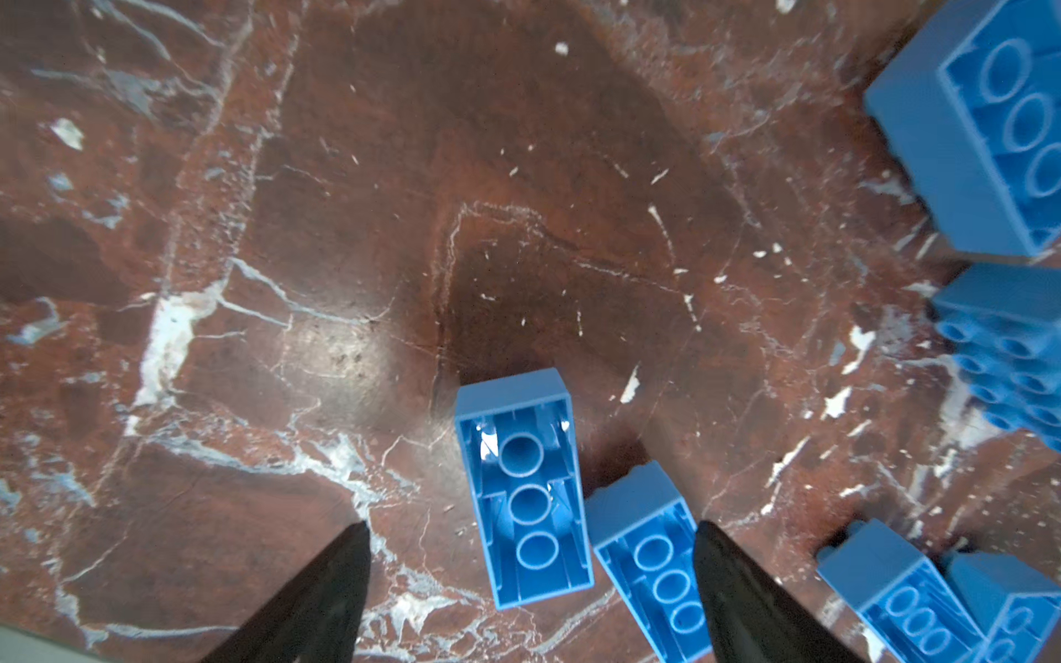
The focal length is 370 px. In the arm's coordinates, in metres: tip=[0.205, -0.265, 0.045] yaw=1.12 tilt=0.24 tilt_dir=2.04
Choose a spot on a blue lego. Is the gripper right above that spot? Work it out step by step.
Blue lego: at (514, 420)
Going straight down, the gripper lands at: (517, 503)
Offset right in the picture ≈ 0.000 m
Offset up in the picture ≈ 0.023 m
Picture right, in the arm's axes = (cos(yaw), sin(yaw)) = (cos(1.12), sin(1.12)) = (0.436, 0.900)
Picture up, in the arm's axes = (-sin(yaw), cos(yaw)) = (-0.900, 0.436)
Move = offset right × picture right + offset up × picture up = 0.000 × (0.436, 0.900) + 0.023 × (-0.900, 0.436) = (-0.021, 0.010) m
Goal = tip + move = (0.205, -0.265) + (-0.021, 0.010) = (0.184, -0.255) m
Distance to move = √((-0.021)² + 0.010²) = 0.023 m
Lined up (within 0.02 m)? 0.023 ≥ 0.02, so no
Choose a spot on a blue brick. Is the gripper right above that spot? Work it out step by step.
Blue brick: at (882, 576)
Going straight down, the gripper lands at: (517, 503)
Offset right in the picture ≈ 0.137 m
Offset up in the picture ≈ -0.046 m
Picture right, in the arm's axes = (cos(yaw), sin(yaw)) = (cos(1.12), sin(1.12)) = (0.436, 0.900)
Picture up, in the arm's axes = (-sin(yaw), cos(yaw)) = (-0.900, 0.436)
Move = offset right × picture right + offset up × picture up = 0.137 × (0.436, 0.900) + (-0.046) × (-0.900, 0.436) = (0.101, 0.103) m
Goal = tip + move = (0.205, -0.265) + (0.101, 0.103) = (0.306, -0.162) m
Distance to move = √(0.101² + 0.103²) = 0.144 m
Lined up (within 0.02 m)? 0.144 ≥ 0.02, so no
